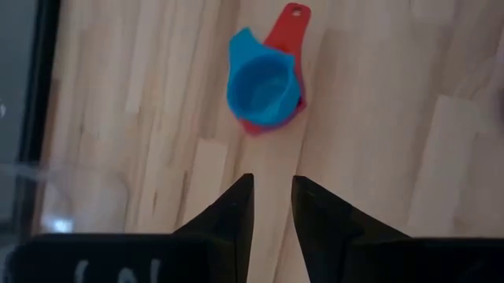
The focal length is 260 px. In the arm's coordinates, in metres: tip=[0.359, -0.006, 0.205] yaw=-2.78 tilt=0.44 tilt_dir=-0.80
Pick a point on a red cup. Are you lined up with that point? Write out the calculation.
Red cup: at (285, 32)
Where the gripper would land: (294, 168)
Offset right in the image ~ -0.005 m
Offset up in the image ~ 0.142 m
Image right, in the arm's axes = (cos(yaw), sin(yaw)) = (cos(-2.78), sin(-2.78)) = (-0.935, -0.354)
Image up, in the arm's axes = (-sin(yaw), cos(yaw)) = (0.354, -0.935)
Move = offset right * image right + offset up * image up = -0.005 * (-0.935, -0.354) + 0.142 * (0.354, -0.935) = (0.055, -0.131) m
Target = tip + move = (0.359, -0.006) + (0.055, -0.131) = (0.414, -0.137) m
Distance to move = sqrt(0.055**2 + (-0.131)**2) = 0.142 m
Lined up (within 0.02 m)? 0.142 >= 0.02, so no
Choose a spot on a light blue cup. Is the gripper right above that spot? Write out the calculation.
Light blue cup: at (260, 85)
Where the gripper would land: (294, 168)
Offset right in the image ~ -0.033 m
Offset up in the image ~ 0.091 m
Image right, in the arm's axes = (cos(yaw), sin(yaw)) = (cos(-2.78), sin(-2.78)) = (-0.935, -0.354)
Image up, in the arm's axes = (-sin(yaw), cos(yaw)) = (0.354, -0.935)
Move = offset right * image right + offset up * image up = -0.033 * (-0.935, -0.354) + 0.091 * (0.354, -0.935) = (0.063, -0.073) m
Target = tip + move = (0.359, -0.006) + (0.063, -0.073) = (0.422, -0.079) m
Distance to move = sqrt(0.063**2 + (-0.073)**2) = 0.096 m
Lined up (within 0.02 m)? 0.096 >= 0.02, so no
